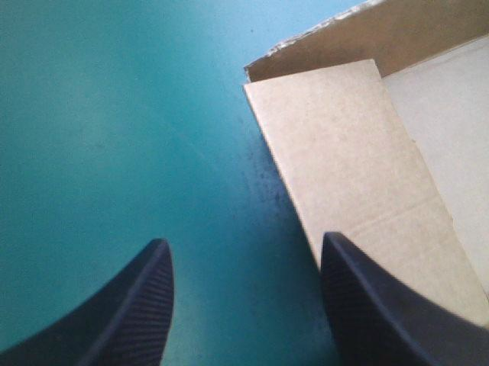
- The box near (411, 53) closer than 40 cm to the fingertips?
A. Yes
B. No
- A.
